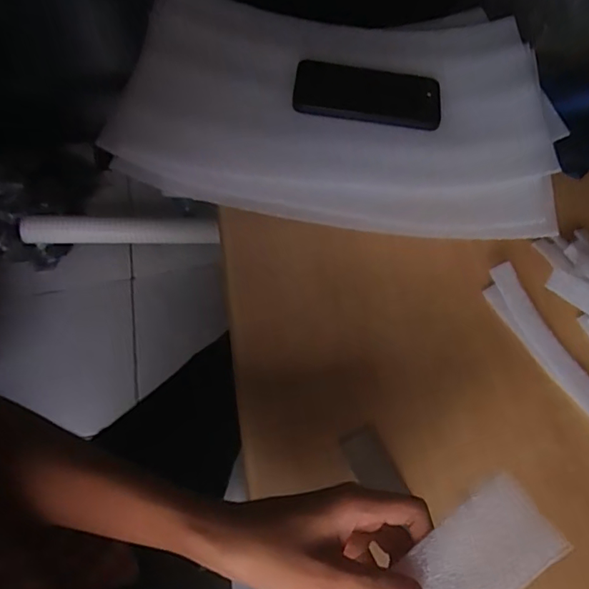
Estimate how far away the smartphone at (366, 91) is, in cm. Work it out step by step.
Edge pixels: (293, 85), (441, 105)
True size parallel to the image plane ~ 15.7 cm
Apparent size = sqrt((441 - 293)**2 + (105 - 85)**2) = 149 px
Focal length ~ 520 px
Depth = focal length * true size / apparent size = 520 * 15.7 / 149 = 54.8 cm
